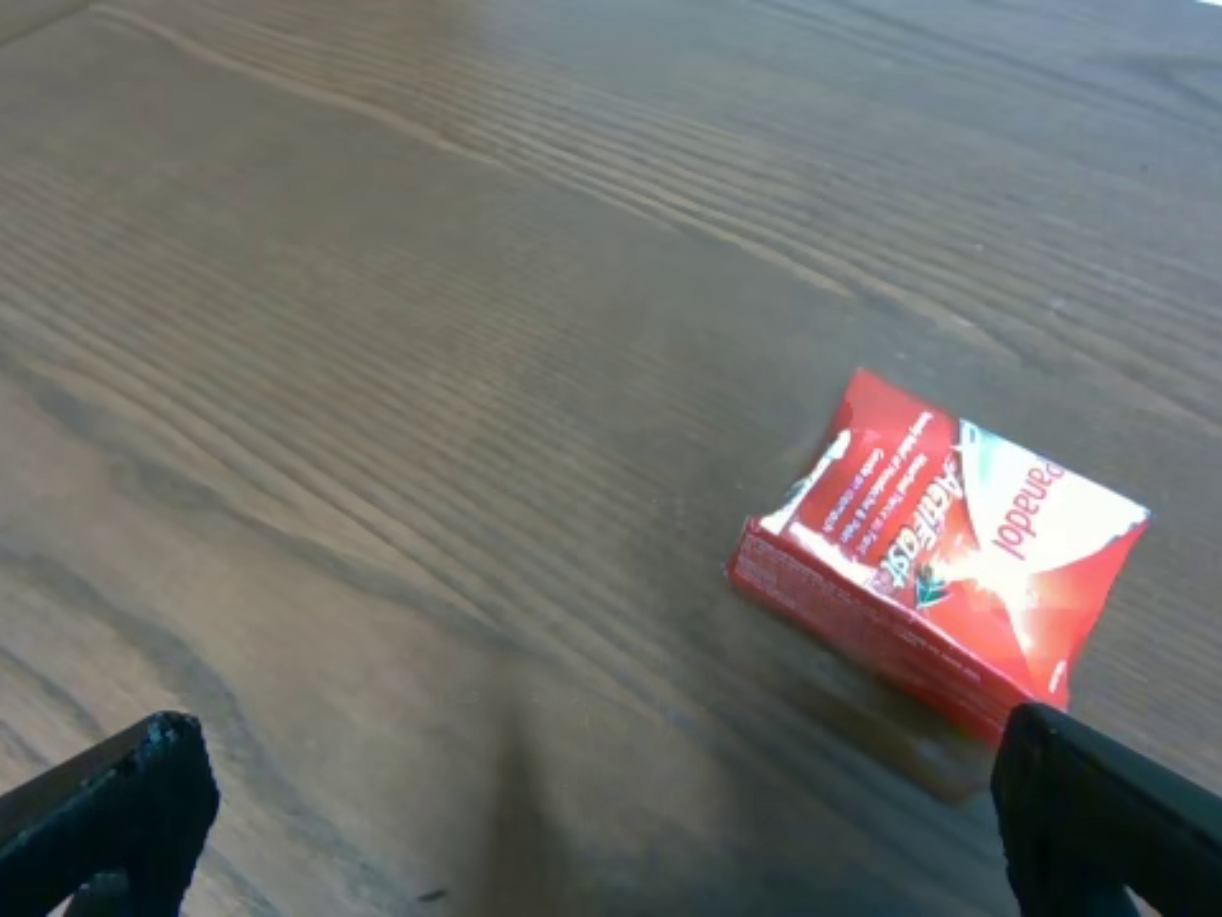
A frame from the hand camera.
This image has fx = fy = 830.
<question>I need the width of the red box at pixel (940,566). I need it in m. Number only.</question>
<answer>0.075</answer>
